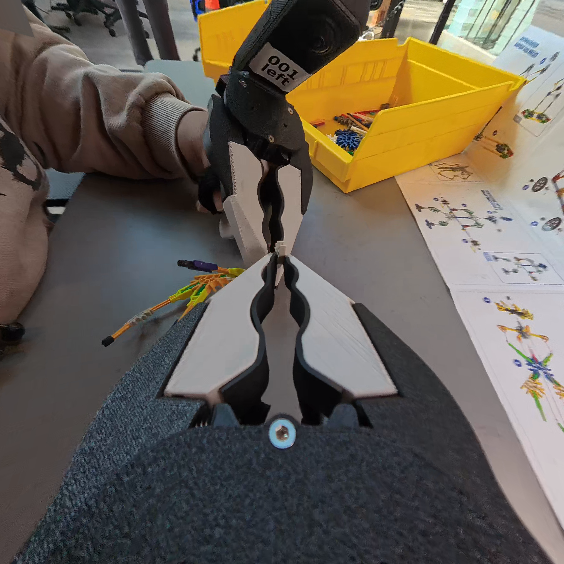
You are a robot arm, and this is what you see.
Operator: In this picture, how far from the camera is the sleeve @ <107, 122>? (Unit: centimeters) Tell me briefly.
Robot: The estimated depth of the sleeve @ <107, 122> from the camera is 24cm.
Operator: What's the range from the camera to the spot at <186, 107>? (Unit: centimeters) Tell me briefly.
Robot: The distance between the lens and the spot at <186, 107> is 23cm.
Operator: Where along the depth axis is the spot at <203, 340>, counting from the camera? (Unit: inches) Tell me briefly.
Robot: From the viewpoint of this photo, the spot at <203, 340> is 3in away.
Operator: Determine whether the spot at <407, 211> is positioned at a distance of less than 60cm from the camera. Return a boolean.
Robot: true
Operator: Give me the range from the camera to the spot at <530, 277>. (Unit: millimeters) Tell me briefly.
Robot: The spot at <530, 277> has a depth from the camera of 261mm.
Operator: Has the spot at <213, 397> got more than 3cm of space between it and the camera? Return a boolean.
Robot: true
